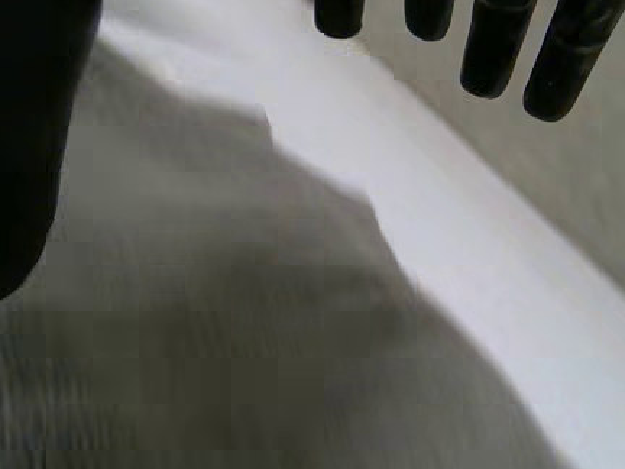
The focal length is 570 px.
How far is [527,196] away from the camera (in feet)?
2.10

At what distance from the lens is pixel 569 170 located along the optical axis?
0.61 m

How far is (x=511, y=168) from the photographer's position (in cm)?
65.5

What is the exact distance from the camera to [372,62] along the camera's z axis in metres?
0.77

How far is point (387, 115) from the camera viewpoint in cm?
59.3

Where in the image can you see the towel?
(223, 429)

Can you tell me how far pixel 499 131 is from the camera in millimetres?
666

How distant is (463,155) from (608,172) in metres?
0.15

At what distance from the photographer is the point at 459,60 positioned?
0.70 metres

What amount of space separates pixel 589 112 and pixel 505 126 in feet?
0.31

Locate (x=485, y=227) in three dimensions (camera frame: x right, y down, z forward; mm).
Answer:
(144, -5, 474)

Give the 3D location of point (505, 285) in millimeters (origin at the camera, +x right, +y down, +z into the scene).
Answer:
(134, 36, 394)

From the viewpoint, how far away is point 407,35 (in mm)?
764
